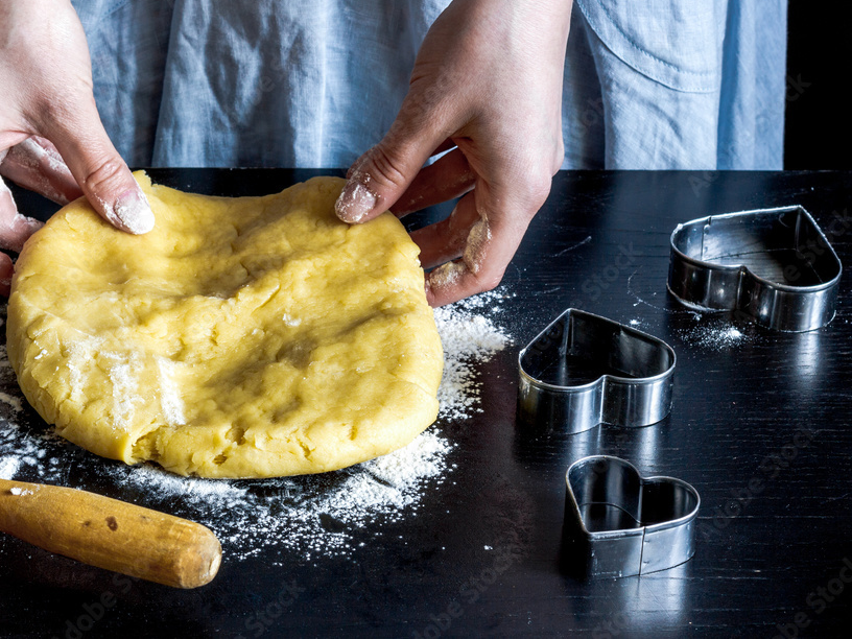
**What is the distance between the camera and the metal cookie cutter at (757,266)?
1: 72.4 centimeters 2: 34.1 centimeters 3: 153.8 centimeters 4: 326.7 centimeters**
1

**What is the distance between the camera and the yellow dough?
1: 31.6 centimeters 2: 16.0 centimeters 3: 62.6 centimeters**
3

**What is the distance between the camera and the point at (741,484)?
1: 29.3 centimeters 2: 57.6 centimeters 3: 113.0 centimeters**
2

